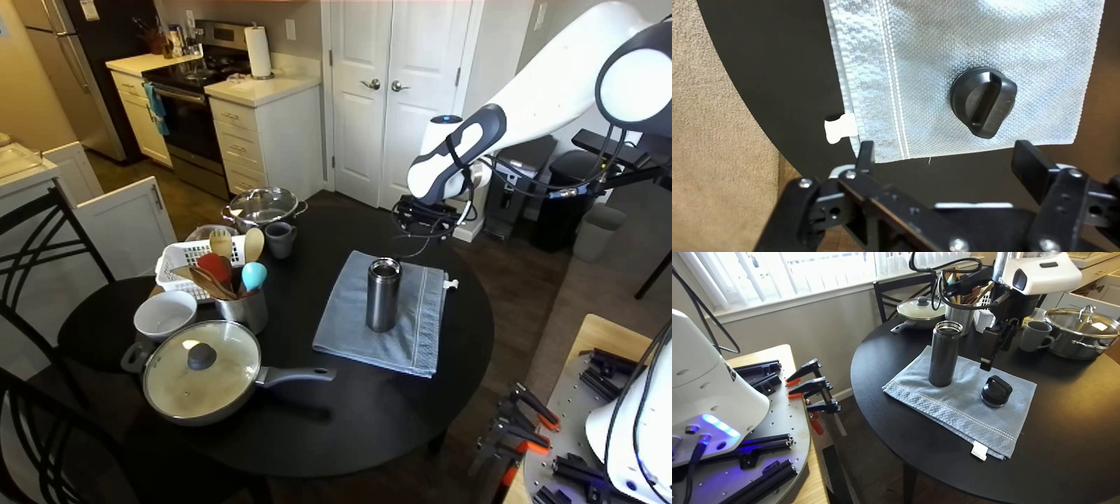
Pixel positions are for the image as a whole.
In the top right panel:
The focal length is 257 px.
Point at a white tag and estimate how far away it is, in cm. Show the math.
Location: (840, 129)
Edge pixels: (825, 133), (856, 123)
Size in the image = sqrt((856 - 825)**2 + (133 - 123)**2) = 33 px
Actual size ~ 4.6 cm
Depth = focal length * actual size / size in the image = 257 * 4.6 / 33 = 35.8 cm
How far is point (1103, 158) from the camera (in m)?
0.42
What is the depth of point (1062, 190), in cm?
9.6
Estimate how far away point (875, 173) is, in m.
0.41
